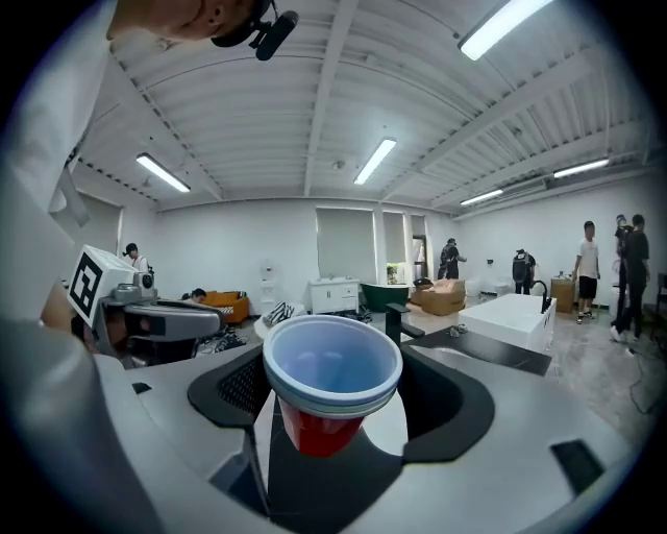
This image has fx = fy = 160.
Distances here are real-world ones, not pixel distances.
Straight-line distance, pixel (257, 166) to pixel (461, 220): 19.1 feet.
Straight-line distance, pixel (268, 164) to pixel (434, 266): 15.9 feet.
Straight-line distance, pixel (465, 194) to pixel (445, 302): 9.0 feet.
